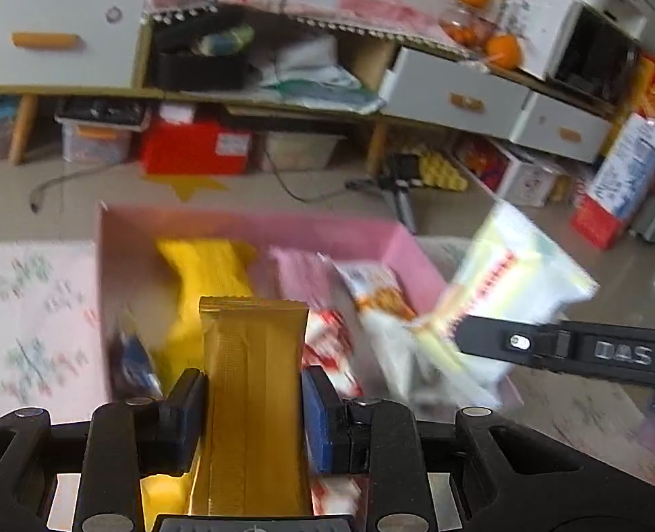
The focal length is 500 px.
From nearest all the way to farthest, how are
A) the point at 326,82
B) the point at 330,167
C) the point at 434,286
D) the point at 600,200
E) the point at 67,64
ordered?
the point at 434,286 → the point at 67,64 → the point at 326,82 → the point at 330,167 → the point at 600,200

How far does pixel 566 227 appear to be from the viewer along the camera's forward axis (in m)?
1.589

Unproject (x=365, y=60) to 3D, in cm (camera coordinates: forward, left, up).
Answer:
(111.3, -10.0, 47.8)

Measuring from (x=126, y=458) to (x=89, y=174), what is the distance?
100.6 cm

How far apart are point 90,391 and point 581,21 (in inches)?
56.82

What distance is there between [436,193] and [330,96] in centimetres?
48.6

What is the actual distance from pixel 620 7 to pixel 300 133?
3.562ft

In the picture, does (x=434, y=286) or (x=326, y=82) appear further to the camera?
(x=326, y=82)

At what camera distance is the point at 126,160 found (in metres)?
1.016

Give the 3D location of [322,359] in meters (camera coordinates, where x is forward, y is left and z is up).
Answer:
(0.280, 0.003, -0.052)

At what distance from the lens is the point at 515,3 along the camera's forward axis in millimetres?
1276

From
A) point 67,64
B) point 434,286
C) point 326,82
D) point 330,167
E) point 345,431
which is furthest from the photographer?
point 330,167

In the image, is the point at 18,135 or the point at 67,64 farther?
the point at 18,135

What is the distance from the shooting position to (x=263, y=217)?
37.1 centimetres

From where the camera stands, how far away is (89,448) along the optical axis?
0.249ft

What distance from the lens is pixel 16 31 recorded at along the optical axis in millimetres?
687

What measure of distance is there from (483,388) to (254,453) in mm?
132

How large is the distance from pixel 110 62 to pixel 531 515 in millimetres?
958

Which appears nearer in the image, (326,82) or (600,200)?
(326,82)

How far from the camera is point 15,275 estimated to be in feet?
0.976

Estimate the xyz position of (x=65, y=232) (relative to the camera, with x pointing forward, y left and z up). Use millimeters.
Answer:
(799, 457, 58)

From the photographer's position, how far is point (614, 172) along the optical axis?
4.780ft

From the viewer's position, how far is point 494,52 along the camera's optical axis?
1257 millimetres
